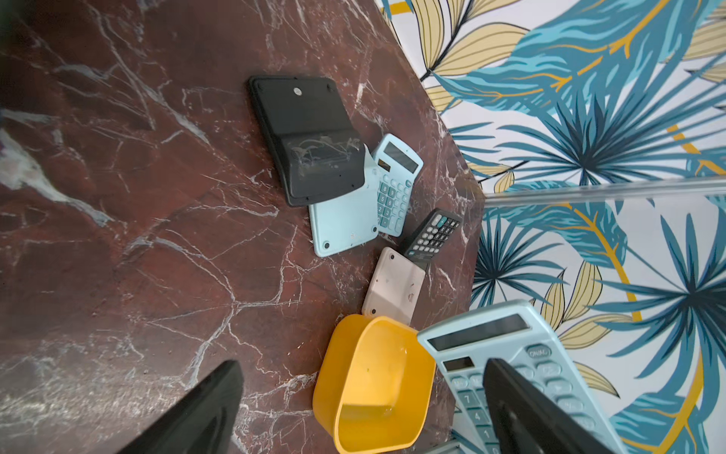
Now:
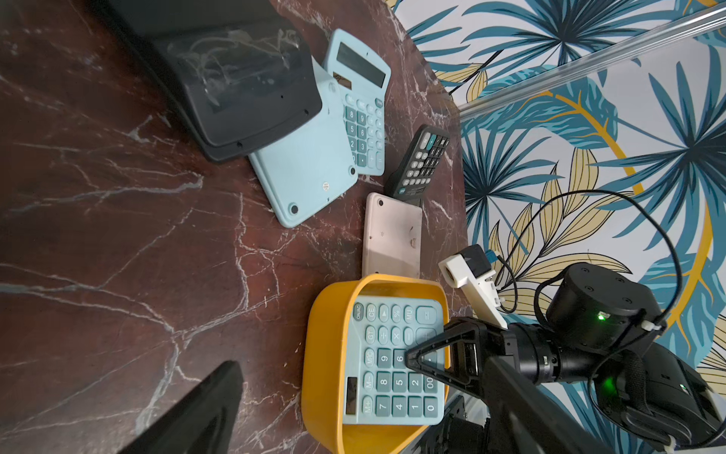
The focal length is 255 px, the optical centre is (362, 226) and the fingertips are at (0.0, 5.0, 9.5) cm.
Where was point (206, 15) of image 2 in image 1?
[311, 125]
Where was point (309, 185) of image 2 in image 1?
[341, 232]
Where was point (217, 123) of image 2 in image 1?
[299, 185]
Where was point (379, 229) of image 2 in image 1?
[385, 277]
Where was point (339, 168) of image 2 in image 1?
[364, 225]
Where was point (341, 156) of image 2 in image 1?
[369, 216]
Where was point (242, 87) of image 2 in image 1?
[319, 168]
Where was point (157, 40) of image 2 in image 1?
[284, 138]
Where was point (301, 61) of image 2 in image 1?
[358, 157]
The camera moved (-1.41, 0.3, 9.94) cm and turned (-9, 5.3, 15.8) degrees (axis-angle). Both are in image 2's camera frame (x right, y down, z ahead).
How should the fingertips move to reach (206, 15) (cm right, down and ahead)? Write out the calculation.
Match in image 1: (311, 125)
Lens distortion: small
With the camera's turn undone = (311, 125) rotated by (9, -5.3, -15.8) degrees = (247, 96)
Shift in y = 96 - 15 = 81 px
Pixels from centre = 96 - 226 = -130 px
Depth = (focal length · move down - pixels from centre · move ahead) / shift = (255 · 0.3 - (-130) · 9.94) / 81 = (76.5 - (-1292.2)) / 81 = 1368.7 / 81 = 16.9 cm
Right of the camera ≈ -10.4 cm
Down from the camera ≈ -13.2 cm
From the fingertips = (right, down, depth) - fingertips = (-10.4, -13.2, 16.9) - (0.0, 5.0, 9.5) = (-10.4, -18.2, 7.4) cm
Between the fingers? no
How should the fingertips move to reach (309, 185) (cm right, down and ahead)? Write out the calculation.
Match in image 1: (341, 232)
Lens distortion: small, but non-square pixels can throw off triangulation
Estimated depth ≈ 25.9 cm
Right of the camera ≈ -5.3 cm
Down from the camera ≈ -3.9 cm
From the fingertips = (right, down, depth) - fingertips = (-5.3, -3.9, 25.9) - (0.0, 5.0, 9.5) = (-5.3, -8.9, 16.4) cm
Between the fingers? no
